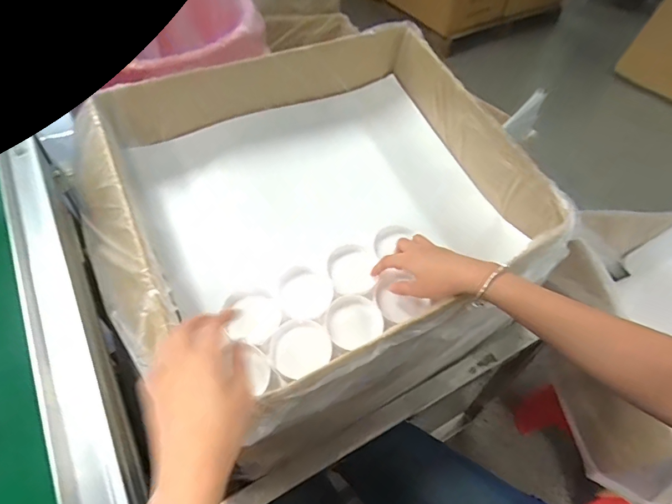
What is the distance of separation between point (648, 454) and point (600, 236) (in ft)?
1.596

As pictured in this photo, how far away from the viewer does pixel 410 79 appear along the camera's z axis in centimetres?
77.0

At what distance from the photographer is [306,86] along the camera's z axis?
710 millimetres

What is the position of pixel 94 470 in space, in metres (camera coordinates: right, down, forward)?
(-0.215, 0.195, 0.371)

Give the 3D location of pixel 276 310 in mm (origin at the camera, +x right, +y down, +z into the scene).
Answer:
(-80, 78, 564)

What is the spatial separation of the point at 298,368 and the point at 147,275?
210mm

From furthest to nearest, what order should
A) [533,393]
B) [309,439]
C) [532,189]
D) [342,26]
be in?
[342,26]
[533,393]
[532,189]
[309,439]

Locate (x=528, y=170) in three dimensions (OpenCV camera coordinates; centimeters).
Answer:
(27.8, -11.7, 60.4)

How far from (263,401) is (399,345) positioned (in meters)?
0.157

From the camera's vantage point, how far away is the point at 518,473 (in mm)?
1065

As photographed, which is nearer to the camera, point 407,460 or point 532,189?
point 407,460

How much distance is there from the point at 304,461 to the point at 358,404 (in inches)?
3.90

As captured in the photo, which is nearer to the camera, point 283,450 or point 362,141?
point 283,450

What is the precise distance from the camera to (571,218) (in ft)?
1.790

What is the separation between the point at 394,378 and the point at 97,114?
0.513m

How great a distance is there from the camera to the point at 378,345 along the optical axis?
1.450ft

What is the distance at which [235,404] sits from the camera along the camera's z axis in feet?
1.083

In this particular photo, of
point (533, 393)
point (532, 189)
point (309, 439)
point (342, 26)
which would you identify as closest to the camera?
point (309, 439)

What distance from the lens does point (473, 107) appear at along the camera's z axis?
0.653m

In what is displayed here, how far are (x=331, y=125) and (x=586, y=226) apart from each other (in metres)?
0.654

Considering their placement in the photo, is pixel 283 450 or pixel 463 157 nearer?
pixel 283 450

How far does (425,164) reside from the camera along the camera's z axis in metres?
0.728

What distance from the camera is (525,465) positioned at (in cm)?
106.4
